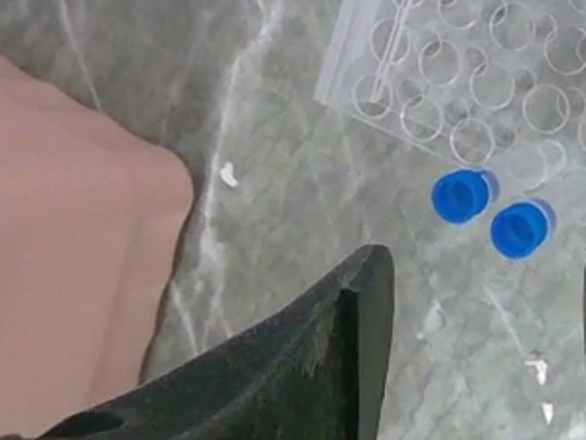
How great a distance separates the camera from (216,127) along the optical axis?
1.194 ft

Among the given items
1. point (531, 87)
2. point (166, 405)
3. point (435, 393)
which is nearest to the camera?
point (166, 405)

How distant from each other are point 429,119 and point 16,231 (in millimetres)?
136

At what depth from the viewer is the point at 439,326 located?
31.7cm

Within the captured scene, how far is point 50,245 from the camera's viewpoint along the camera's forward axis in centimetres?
30.5

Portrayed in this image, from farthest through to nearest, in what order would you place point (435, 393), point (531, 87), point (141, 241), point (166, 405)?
point (141, 241)
point (435, 393)
point (531, 87)
point (166, 405)

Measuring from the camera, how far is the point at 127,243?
343 mm

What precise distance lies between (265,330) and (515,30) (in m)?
0.201

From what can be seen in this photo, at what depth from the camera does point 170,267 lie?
1.249ft

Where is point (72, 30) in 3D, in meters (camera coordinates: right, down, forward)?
(-0.092, -0.083, 0.401)

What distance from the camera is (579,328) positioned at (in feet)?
0.932

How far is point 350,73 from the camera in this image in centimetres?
32.2

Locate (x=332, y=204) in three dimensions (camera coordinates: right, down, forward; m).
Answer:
(0.016, -0.006, 0.337)

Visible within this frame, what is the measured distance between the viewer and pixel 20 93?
371mm

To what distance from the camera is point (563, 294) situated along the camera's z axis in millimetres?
286

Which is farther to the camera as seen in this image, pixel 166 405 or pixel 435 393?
pixel 435 393

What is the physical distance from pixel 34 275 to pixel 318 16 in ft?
0.429

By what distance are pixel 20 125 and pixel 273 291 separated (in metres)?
0.110

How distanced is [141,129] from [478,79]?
158 millimetres

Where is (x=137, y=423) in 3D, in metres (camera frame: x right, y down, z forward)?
(-0.013, 0.018, 0.084)

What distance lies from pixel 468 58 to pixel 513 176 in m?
0.044

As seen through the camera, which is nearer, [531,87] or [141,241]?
[531,87]

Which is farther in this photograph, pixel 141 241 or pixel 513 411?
pixel 141 241
